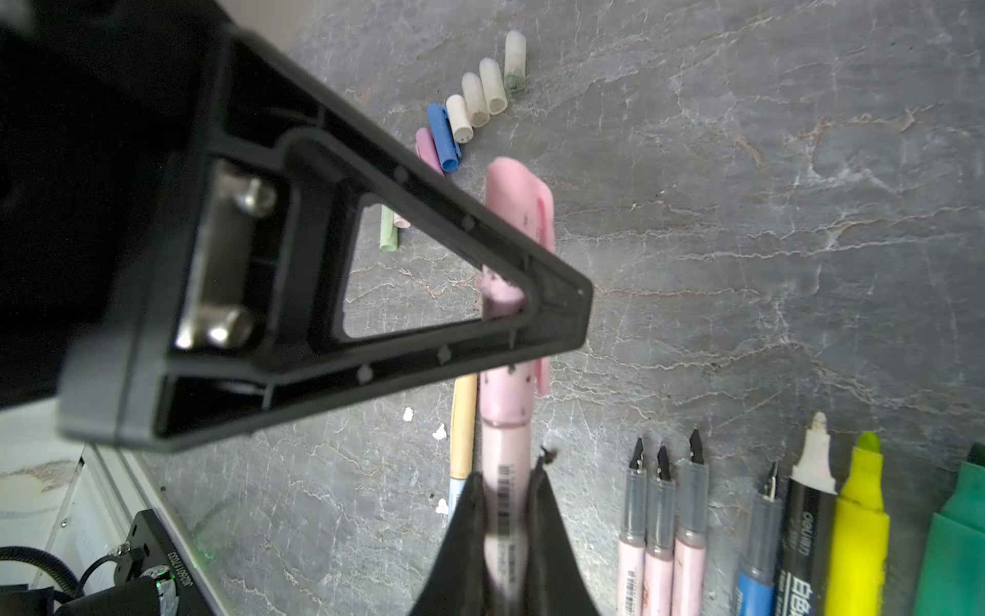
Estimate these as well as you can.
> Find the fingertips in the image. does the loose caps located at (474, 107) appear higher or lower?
higher
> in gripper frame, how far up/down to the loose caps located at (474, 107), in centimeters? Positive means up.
8.8
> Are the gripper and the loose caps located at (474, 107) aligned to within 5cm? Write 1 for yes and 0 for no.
0
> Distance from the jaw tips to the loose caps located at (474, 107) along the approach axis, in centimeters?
22.3
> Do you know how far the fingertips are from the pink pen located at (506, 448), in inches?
0.8
